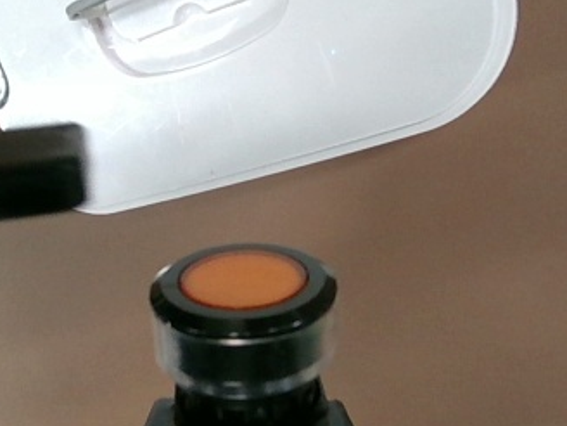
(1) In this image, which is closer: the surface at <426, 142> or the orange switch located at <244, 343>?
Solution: the orange switch located at <244, 343>
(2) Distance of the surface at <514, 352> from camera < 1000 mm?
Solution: yes
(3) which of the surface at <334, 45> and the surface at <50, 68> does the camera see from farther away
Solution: the surface at <50, 68>
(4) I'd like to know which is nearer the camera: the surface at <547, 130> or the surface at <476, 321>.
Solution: the surface at <547, 130>
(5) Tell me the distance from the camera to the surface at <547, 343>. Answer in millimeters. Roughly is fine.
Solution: ~523 mm
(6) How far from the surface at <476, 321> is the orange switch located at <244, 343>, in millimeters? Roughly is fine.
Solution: ~459 mm
